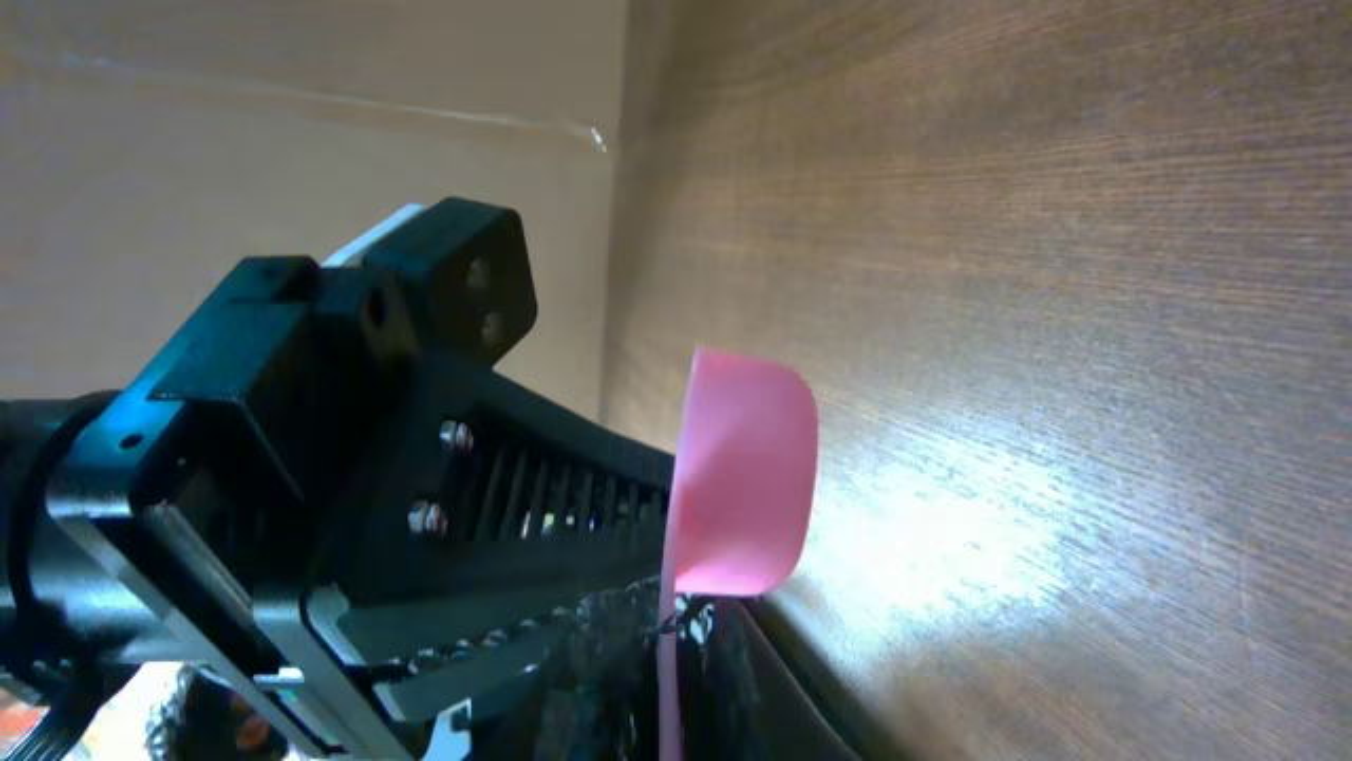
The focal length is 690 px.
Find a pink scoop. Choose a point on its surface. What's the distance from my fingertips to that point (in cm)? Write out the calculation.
Where the fingertips would meet: at (668, 632), depth ≈ 9.5 cm
Pink scoop: at (744, 478), depth ≈ 10.5 cm
Ahead = object depth - fingertip depth = 10.5 - 9.5 = 1.0 cm
Right of the fingertips ≈ 1.2 cm
Down from the fingertips ≈ -2.0 cm
Total distance = √(ahead² + right² + down²) = √(1.0² + 1.2² + (-2.0)²) = 2.5 cm
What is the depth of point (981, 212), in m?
0.26
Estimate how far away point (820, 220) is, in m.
0.37
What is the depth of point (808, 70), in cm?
38.4
